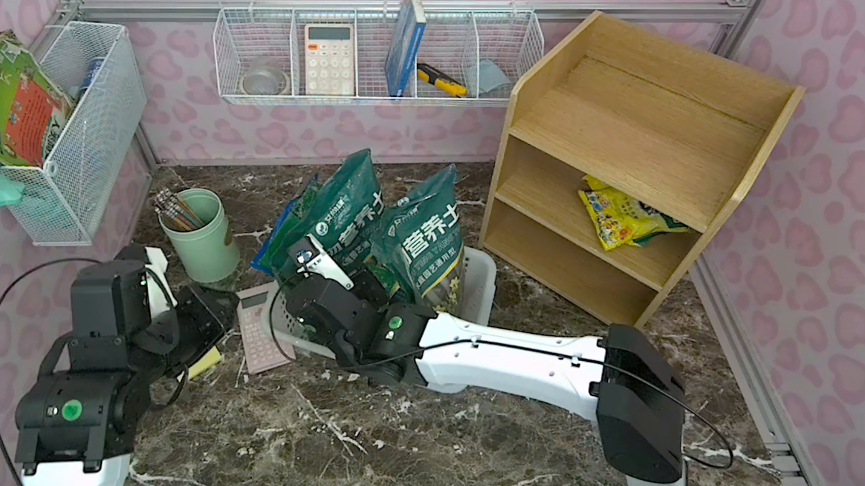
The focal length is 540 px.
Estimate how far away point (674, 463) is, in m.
0.465
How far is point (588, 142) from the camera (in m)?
0.809
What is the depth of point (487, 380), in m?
0.533
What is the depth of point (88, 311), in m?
0.463
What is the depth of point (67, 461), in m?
0.405
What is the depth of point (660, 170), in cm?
77.3
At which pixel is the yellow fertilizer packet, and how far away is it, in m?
(619, 220), 0.864 m
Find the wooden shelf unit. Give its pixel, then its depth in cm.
(624, 152), 79.5 cm
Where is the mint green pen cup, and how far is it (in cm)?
(211, 253), 97.4 cm
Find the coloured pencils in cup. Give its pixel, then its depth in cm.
(179, 213), 93.1 cm
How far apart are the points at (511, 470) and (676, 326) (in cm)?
40.9
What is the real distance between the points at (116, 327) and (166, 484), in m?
0.475
